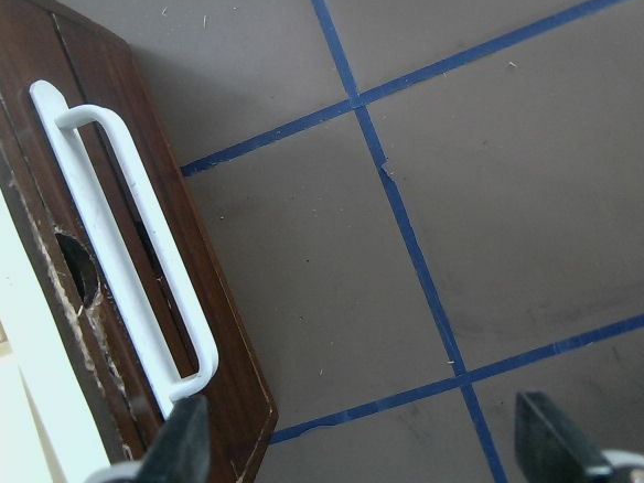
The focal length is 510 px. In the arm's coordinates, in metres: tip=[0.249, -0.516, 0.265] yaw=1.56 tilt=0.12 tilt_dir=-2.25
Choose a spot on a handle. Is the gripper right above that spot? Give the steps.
Handle: at (61, 119)
Going straight down, the gripper lands at: (368, 281)
Gap right in the image ≈ -0.155 m
Gap up in the image ≈ 0.111 m
Image right, in the arm's axes = (cos(yaw), sin(yaw)) = (cos(1.56), sin(1.56)) = (0.011, 1.000)
Image up, in the arm's axes = (-sin(yaw), cos(yaw)) = (-1.000, 0.011)
Move = gap right × image right + gap up × image up = -0.155 × (0.011, 1.000) + 0.111 × (-1.000, 0.011) = (-0.113, -0.154) m
New position = tip + move = (0.249, -0.516) + (-0.113, -0.154) = (0.136, -0.670) m
Distance to move = √((-0.113)² + (-0.154)²) = 0.191 m
Lined up (within 0.02 m)? 0.191 ≥ 0.02, so no
